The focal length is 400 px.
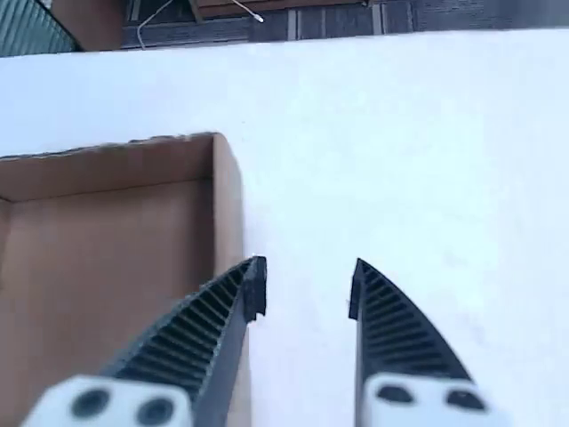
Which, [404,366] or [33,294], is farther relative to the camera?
[33,294]

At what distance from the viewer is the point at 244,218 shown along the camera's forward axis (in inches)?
9.14

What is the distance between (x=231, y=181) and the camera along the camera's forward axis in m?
0.209

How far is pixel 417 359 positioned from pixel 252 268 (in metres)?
0.059

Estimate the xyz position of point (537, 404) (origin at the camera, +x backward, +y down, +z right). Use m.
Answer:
(-0.191, 0.091, 0.117)

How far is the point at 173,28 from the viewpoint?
1146 millimetres

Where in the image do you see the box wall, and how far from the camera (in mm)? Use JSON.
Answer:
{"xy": [227, 190], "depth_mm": 198}

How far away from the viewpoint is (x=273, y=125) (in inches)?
9.67

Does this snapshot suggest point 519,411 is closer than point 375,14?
Yes

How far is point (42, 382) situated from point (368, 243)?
0.627 feet

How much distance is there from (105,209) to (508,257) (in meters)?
0.228

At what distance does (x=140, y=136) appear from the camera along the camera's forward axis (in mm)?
252

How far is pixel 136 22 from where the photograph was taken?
3.821 feet

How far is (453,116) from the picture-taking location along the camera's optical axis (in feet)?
0.772

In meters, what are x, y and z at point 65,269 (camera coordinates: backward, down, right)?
(-0.231, 0.032, -0.131)

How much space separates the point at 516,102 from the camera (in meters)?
0.234

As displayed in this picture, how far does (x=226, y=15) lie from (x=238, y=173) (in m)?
1.064

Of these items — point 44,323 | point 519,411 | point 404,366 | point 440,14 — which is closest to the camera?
point 404,366
